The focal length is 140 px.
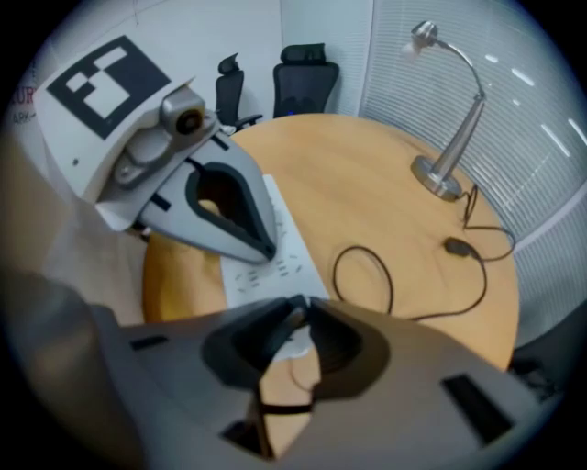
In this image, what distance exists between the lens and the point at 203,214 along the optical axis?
0.274 feet

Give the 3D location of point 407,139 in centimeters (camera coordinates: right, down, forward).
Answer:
(45.6, -38.1, 41.0)

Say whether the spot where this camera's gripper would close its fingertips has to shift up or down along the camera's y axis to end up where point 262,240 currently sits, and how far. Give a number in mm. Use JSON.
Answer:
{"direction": "up", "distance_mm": 45}

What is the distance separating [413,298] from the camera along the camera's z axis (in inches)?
5.31

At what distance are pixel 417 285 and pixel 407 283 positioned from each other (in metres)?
0.02

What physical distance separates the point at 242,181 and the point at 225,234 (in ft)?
0.15

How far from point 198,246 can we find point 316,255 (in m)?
0.13

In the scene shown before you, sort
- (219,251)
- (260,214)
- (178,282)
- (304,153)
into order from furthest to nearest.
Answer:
(304,153) > (178,282) > (260,214) > (219,251)

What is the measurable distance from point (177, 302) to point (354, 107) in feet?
3.96

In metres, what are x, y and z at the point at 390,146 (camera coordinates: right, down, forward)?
(0.296, -0.270, 0.345)

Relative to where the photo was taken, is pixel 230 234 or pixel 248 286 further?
pixel 248 286

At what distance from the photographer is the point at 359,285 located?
0.15 metres

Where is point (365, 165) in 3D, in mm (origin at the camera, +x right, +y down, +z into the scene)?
(157, -150, 277)

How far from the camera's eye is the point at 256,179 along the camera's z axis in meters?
0.11

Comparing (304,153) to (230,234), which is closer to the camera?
(230,234)

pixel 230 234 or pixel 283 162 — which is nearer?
pixel 230 234

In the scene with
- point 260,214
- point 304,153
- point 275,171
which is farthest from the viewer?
point 304,153

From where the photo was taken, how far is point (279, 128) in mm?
396

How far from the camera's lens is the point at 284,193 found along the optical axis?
23.2 cm

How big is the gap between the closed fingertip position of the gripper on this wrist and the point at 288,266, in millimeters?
36

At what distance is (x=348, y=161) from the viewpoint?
0.28 metres

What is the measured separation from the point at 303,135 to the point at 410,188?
32.2 centimetres

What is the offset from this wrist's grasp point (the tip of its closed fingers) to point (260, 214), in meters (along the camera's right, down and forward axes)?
(-0.024, -0.068, 0.007)

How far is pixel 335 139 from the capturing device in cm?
34.7

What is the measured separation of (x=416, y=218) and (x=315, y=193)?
0.19m

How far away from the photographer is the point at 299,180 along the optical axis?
24.8 cm

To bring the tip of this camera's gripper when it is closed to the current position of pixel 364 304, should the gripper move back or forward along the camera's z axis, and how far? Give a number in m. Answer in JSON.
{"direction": "forward", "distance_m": 0.031}
